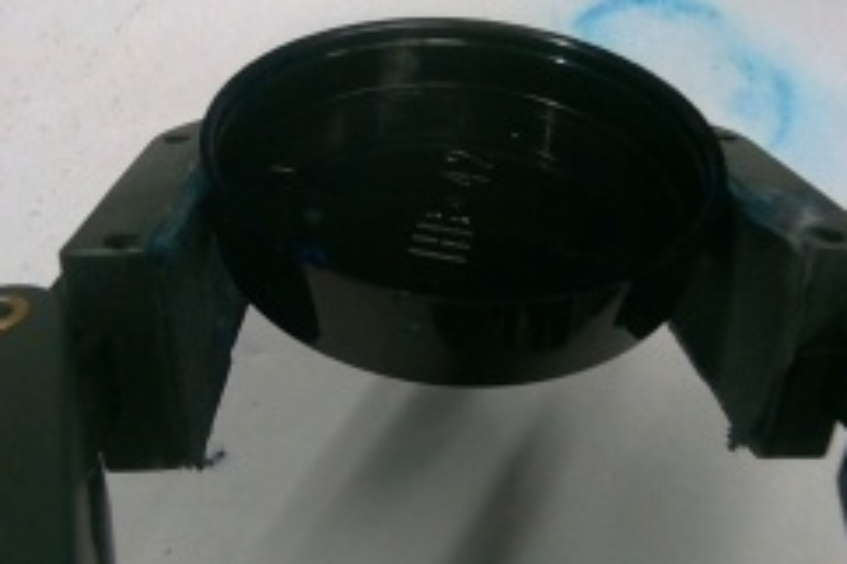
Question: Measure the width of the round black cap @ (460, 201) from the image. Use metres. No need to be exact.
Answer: About 0.06 m across.

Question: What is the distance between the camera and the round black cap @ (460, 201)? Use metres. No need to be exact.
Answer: I'd estimate 0.10 m.

